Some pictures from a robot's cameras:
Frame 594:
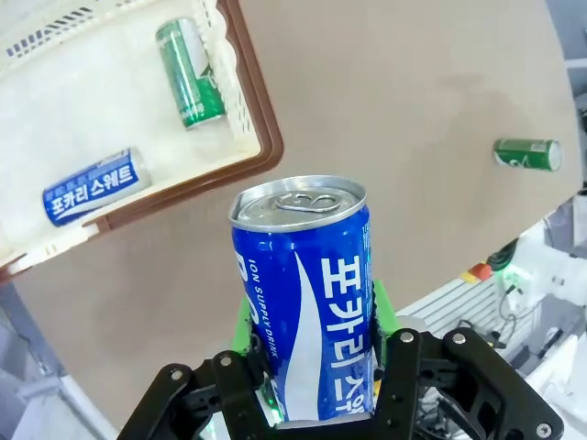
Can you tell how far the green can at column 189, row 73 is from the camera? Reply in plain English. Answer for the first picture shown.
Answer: The distance from the camera to the green can at column 189, row 73 is 33.7 centimeters.
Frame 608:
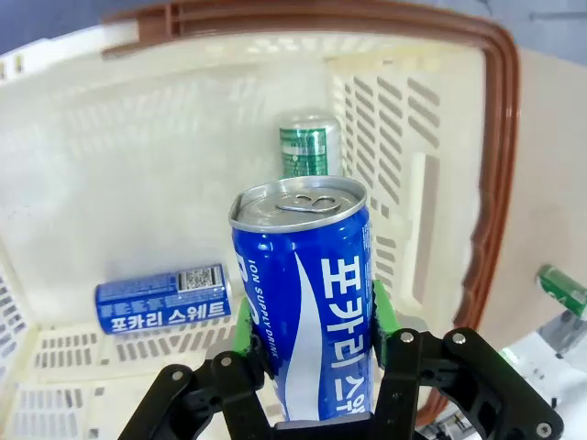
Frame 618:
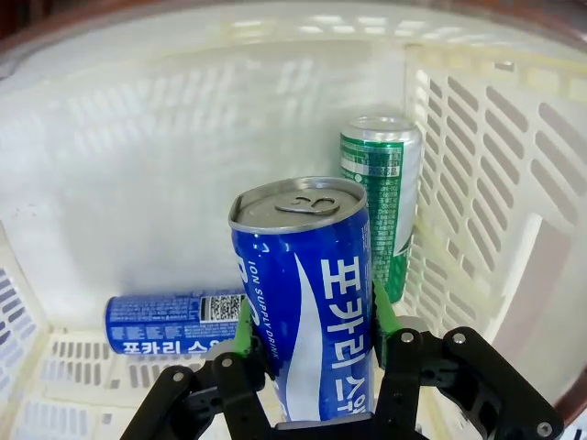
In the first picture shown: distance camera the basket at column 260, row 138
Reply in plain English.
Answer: The range from the camera to the basket at column 260, row 138 is 22.6 centimeters.
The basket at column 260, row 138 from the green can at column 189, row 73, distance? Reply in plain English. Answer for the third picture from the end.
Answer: The green can at column 189, row 73 lies at a distance from the basket at column 260, row 138 of about 18.4 centimeters.
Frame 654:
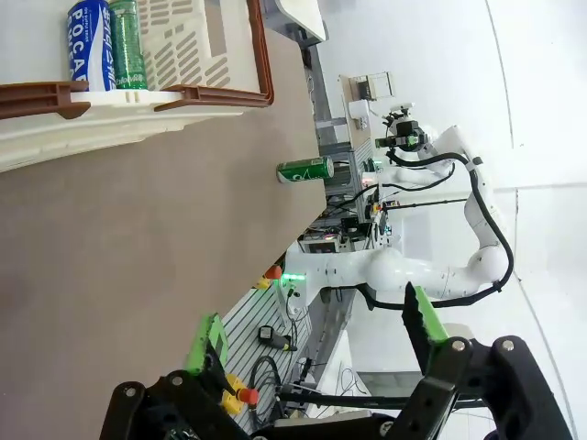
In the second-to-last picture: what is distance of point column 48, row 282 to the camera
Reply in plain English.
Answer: The camera is separated from point column 48, row 282 by 26.0 centimeters.
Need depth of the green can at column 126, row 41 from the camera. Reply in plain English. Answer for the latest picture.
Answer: The green can at column 126, row 41 has a depth from the camera of 32.1 centimeters.
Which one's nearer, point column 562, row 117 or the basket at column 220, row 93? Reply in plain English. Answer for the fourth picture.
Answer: Weighing point column 562, row 117 against the basket at column 220, row 93 for camera distance, the nearer is the basket at column 220, row 93.
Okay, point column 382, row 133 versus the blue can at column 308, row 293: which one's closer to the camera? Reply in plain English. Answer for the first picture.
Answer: Of the blue can at column 308, row 293 and point column 382, row 133, the one nearer the lens is the blue can at column 308, row 293.
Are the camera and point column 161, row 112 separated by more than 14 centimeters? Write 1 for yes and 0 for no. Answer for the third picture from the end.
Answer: 1
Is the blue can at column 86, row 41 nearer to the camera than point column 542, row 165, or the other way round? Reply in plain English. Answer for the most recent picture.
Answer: Checking point column 542, row 165 against the blue can at column 86, row 41, the one with less depth is the blue can at column 86, row 41.
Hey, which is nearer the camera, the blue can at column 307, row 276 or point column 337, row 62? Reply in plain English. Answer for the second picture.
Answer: Of point column 337, row 62 and the blue can at column 307, row 276, the one nearer the lens is the blue can at column 307, row 276.
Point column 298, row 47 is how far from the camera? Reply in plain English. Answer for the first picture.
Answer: The depth of point column 298, row 47 is 40.8 centimeters.
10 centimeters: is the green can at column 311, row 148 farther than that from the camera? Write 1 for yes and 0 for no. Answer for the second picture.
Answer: 1
